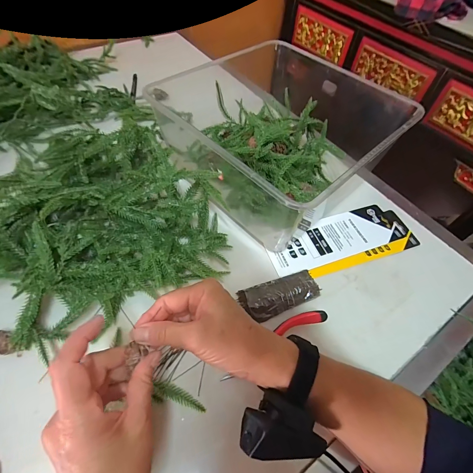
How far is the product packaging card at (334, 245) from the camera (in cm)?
43.4
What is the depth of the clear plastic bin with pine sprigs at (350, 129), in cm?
45.9
